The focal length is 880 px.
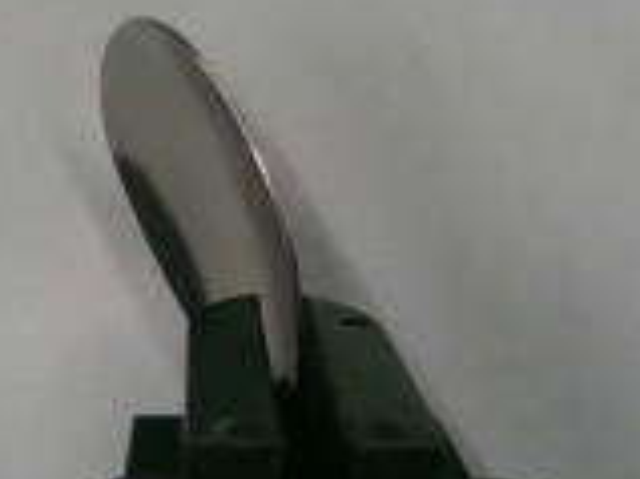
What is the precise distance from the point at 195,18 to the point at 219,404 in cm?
7.9

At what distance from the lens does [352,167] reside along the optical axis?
131 mm

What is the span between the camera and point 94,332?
11.7 centimetres

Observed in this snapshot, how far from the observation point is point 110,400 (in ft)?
0.371

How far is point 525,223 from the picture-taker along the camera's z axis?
0.130m

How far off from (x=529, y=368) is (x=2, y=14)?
9.6 centimetres

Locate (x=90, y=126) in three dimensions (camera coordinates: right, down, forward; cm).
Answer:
(-3.5, -1.7, 12.9)

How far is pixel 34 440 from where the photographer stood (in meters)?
0.110

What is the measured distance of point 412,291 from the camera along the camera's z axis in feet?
0.408

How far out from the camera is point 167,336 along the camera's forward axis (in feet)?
0.366

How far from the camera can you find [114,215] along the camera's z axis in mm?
122

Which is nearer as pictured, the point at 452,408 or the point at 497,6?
the point at 452,408

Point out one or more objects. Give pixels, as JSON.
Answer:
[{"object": "metal spoon", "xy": [203, 183]}]

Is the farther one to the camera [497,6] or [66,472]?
[497,6]

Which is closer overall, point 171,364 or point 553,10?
point 171,364

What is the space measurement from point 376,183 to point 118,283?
4.0 centimetres

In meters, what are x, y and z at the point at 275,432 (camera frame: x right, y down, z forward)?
(-0.004, 0.017, 0.075)
